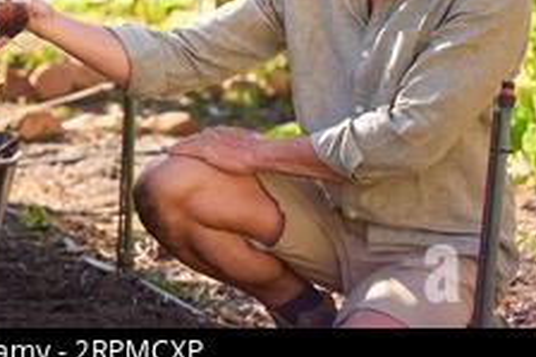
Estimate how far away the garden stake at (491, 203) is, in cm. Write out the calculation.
Edges: (505, 82), (482, 328)
Real size ~ 37.5 cm
Size in pixels = sqrt((505 - 482)**2 + (328 - 82)**2) = 247 px
Focal length ~ 1770 px
Depth = focal length * real size / size in pixels = 1770 * 37.5 / 247 = 268.7 cm
